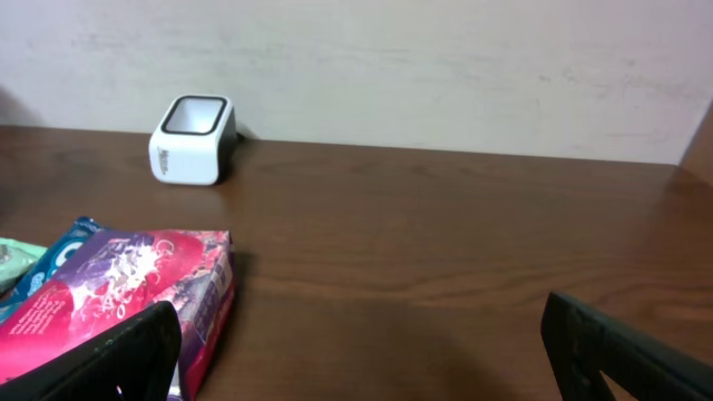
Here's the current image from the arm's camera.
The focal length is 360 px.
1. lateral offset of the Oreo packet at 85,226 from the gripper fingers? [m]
Should be 0.255 m to the left.
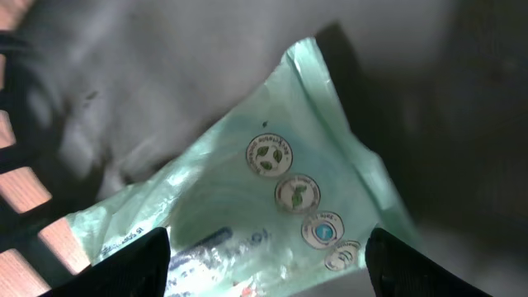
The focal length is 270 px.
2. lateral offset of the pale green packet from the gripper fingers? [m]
Should be 0.002 m to the right.
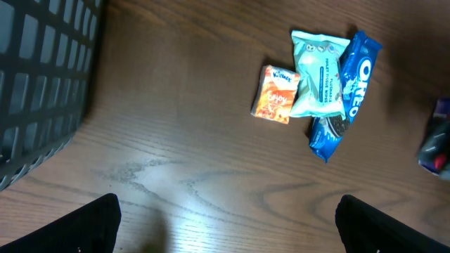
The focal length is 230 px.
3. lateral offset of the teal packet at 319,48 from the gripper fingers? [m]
Should be 0.127 m to the right.
